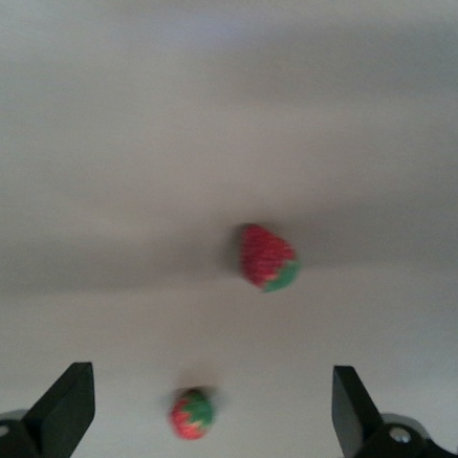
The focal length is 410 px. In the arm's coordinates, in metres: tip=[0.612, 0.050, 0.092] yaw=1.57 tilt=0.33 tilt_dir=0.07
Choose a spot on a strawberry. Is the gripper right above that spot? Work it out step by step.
Strawberry: pixel (269, 264)
Where the gripper would land: (220, 254)
Gap right in the picture ≈ 0.028 m
Gap up in the picture ≈ 0.006 m, after correcting for the viewing angle (in raw pixels, the point is below the landing spot)
Picture right, in the arm's axes = (cos(yaw), sin(yaw)) = (cos(1.57), sin(1.57)) = (0.001, 1.000)
Picture up, in the arm's axes = (-sin(yaw), cos(yaw)) = (-1.000, 0.001)
Move = gap right × picture right + gap up × picture up = 0.028 × (0.001, 1.000) + 0.006 × (-1.000, 0.001) = (-0.006, 0.028) m
Target = tip + move = (0.612, 0.050) + (-0.006, 0.028) = (0.606, 0.078) m
Length of the move = √((-0.006)² + 0.028²) = 0.029 m
Lined up (within 0.02 m)? 0.029 ≥ 0.02, so no
